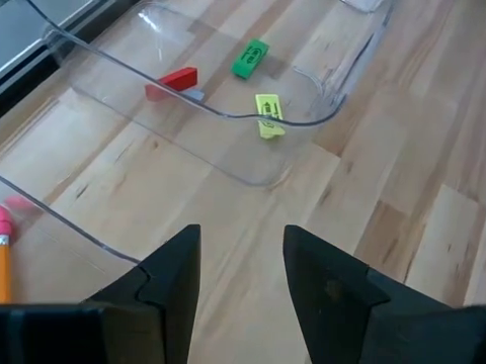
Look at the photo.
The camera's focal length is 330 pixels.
In the image, the sideways direction away from the yellow eraser located at 268,104 for the gripper is left.
best vertical move in the frame to get away from the yellow eraser located at 268,104: down
